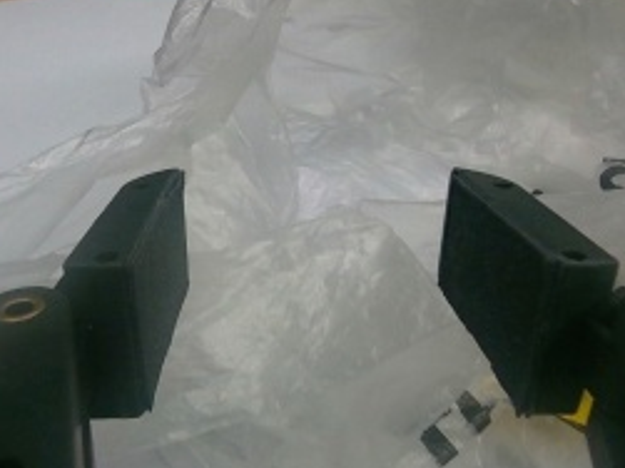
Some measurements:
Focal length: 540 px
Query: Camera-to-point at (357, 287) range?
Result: Approximately 5.5 inches.
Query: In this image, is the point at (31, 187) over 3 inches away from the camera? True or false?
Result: True.
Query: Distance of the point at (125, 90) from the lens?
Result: Approximately 12.8 inches.
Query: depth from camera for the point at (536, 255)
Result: Approximately 3.1 inches.
